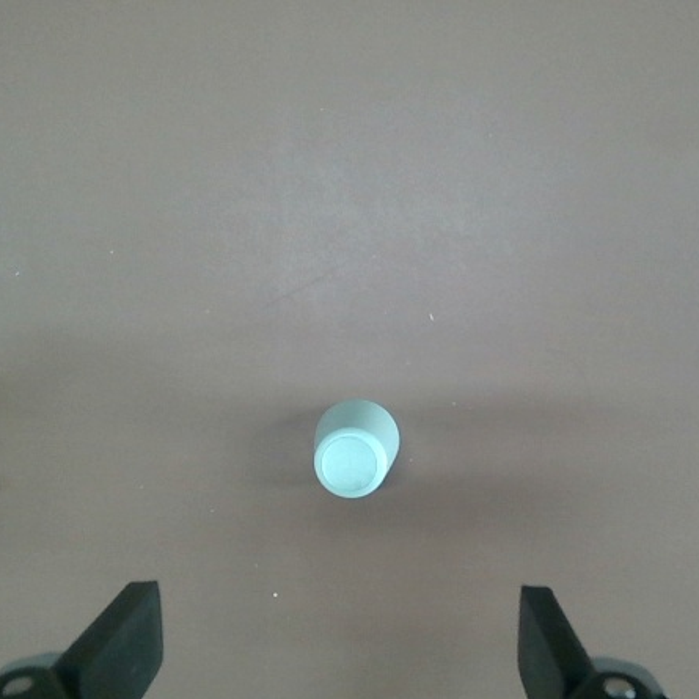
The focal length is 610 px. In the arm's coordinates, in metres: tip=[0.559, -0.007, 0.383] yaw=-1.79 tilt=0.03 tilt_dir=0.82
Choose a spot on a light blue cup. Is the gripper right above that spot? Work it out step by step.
Light blue cup: pixel (357, 439)
Spot straight below the gripper: (382, 402)
Gap right in the image: about -0.017 m
Gap up in the image: about -0.015 m
Image right, in the arm's axes = (cos(yaw), sin(yaw)) = (cos(-1.79), sin(-1.79)) = (-0.217, -0.976)
Image up, in the arm's axes = (-sin(yaw), cos(yaw)) = (0.976, -0.217)
Move = gap right * image right + gap up * image up = -0.017 * (-0.217, -0.976) + (-0.015) * (0.976, -0.217) = (-0.011, 0.020) m
New position = tip + move = (0.559, -0.007) + (-0.011, 0.020) = (0.548, 0.013) m
Distance to move = sqrt((-0.011)^2 + 0.020^2) = 0.023 m
Lined up (within 0.02 m)? 0.023 >= 0.02, so no
